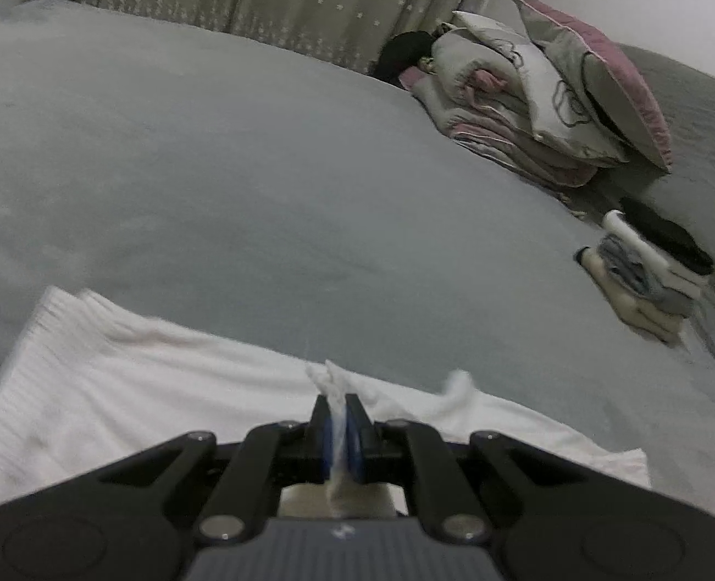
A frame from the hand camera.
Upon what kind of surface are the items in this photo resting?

The items are resting on a broad, grey, fabric-covered surface that resembles a bed.

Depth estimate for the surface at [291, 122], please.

54.9 centimetres

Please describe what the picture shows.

The picture shows a black gripper holding part of a white cloth spread on a grey surface, with folded fabrics, bedding and pillows lying farther back and a curtain behind.

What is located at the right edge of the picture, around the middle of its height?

It is a small stack of folded fabric items in black, white, grey and beige.

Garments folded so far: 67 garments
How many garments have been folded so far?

67 garments

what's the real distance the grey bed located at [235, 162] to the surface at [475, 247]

28.3 centimetres

